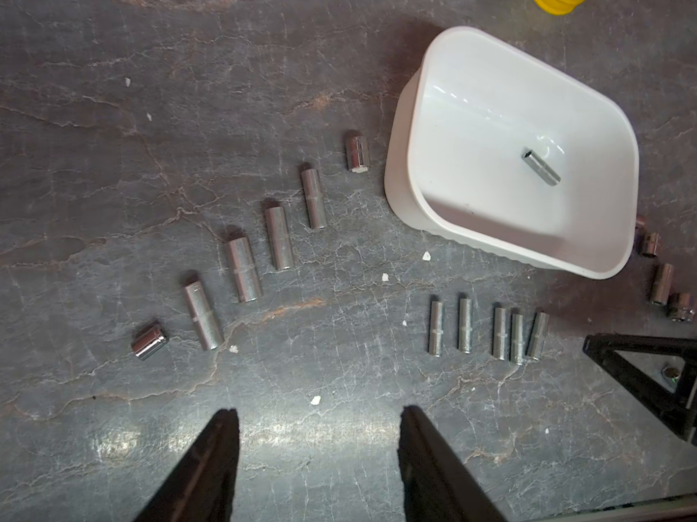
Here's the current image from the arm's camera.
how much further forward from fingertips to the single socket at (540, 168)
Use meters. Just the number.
0.287
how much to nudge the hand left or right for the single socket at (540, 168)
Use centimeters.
right: 24.1
